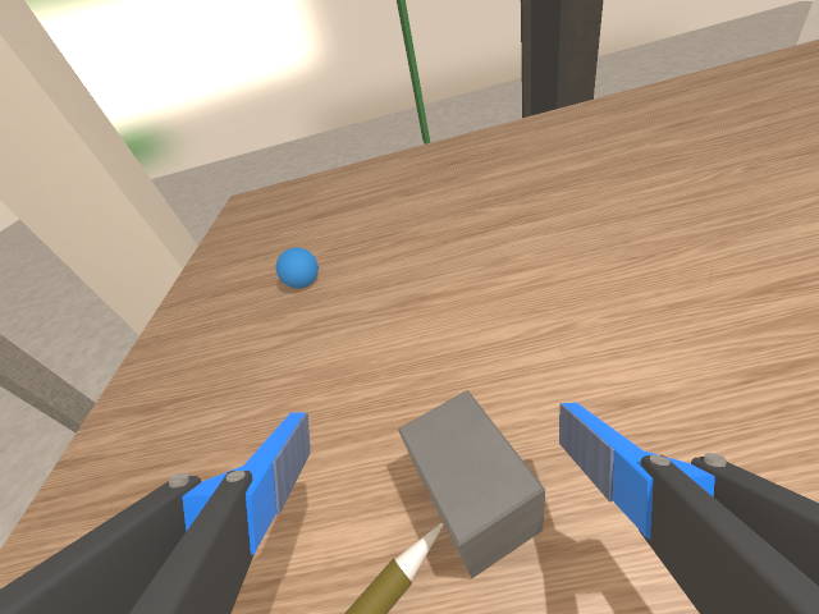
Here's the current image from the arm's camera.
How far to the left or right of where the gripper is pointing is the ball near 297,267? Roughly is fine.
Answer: 11 centimeters left
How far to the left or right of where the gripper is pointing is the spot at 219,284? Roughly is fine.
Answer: 22 centimeters left
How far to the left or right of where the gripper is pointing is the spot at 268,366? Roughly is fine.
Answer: 12 centimeters left
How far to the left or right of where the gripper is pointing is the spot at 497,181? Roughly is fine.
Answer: 10 centimeters right
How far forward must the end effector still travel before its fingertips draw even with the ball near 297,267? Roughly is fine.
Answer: 20 centimeters
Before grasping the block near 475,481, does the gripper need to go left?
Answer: no
